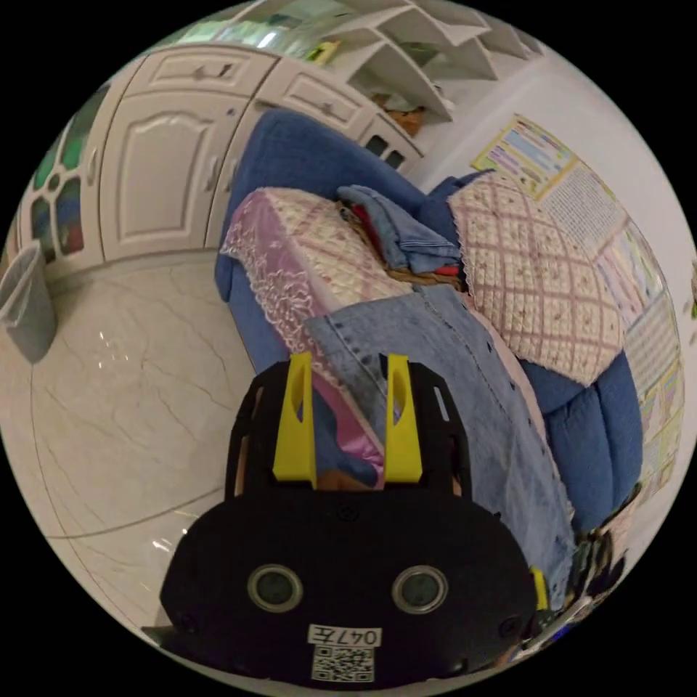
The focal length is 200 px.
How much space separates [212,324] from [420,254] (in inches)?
100.59

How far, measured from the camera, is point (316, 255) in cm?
103.9

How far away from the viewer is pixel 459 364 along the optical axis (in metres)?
1.12

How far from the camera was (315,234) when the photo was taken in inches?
45.38

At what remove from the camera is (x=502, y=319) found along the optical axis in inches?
76.93

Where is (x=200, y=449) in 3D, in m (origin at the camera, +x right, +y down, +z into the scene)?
(-1.481, 0.895, 1.496)

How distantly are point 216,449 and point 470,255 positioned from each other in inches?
138.77

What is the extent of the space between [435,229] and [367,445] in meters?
2.58

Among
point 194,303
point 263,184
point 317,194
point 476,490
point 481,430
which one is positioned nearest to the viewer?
point 476,490

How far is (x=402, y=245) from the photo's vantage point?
1266 millimetres

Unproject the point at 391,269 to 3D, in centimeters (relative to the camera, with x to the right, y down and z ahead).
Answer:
(26.4, -60.8, 133.3)

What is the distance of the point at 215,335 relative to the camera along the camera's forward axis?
222.9cm

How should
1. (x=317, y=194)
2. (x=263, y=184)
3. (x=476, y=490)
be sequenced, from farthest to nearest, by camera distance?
(x=317, y=194) → (x=263, y=184) → (x=476, y=490)

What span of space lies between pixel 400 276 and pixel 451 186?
2.21m

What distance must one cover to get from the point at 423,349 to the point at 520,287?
1.87 meters

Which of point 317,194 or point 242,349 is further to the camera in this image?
point 242,349

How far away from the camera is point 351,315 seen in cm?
88.6

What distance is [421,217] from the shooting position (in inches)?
89.40

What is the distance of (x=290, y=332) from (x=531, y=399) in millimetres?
2542

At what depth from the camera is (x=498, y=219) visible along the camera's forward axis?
179.1 centimetres

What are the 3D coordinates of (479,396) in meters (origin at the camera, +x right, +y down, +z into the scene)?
(0.764, 0.243, 1.084)

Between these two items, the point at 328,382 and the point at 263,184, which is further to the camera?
the point at 263,184

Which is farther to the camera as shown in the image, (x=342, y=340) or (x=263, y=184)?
(x=263, y=184)
